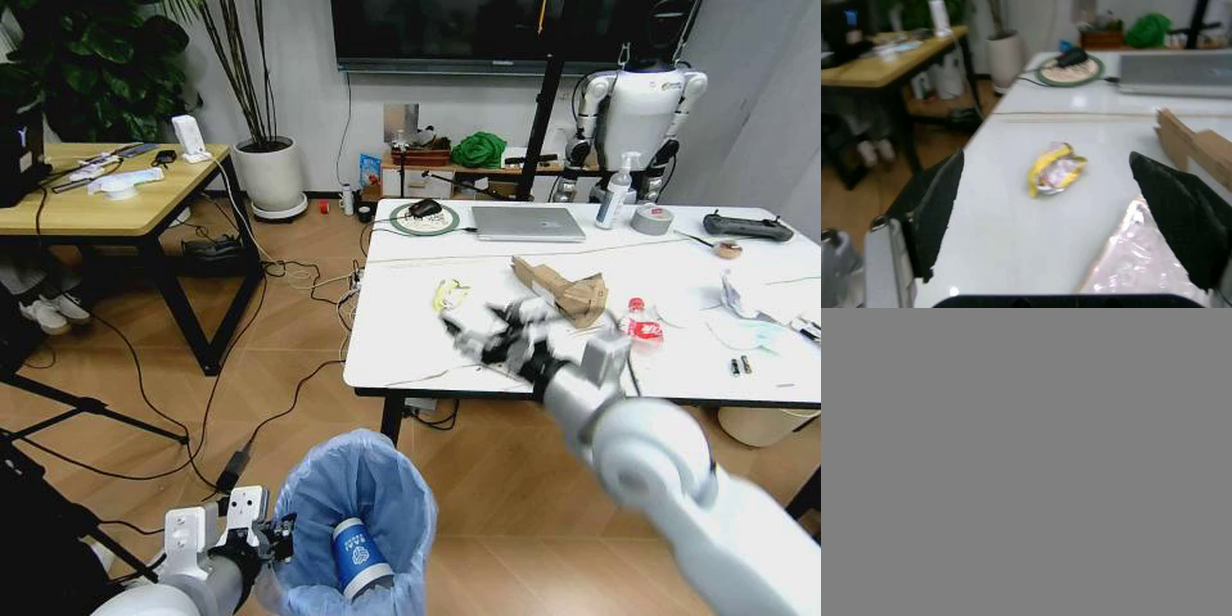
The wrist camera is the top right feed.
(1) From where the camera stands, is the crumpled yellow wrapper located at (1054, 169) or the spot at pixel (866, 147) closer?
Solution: the crumpled yellow wrapper located at (1054, 169)
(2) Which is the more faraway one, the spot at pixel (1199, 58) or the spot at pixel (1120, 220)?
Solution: the spot at pixel (1199, 58)
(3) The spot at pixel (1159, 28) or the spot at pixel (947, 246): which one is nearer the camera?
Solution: the spot at pixel (947, 246)
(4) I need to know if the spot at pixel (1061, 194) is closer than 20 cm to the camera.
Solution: no
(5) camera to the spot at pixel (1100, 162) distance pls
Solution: about 38.1 cm
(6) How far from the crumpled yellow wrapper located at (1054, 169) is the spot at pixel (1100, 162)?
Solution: about 9.1 cm
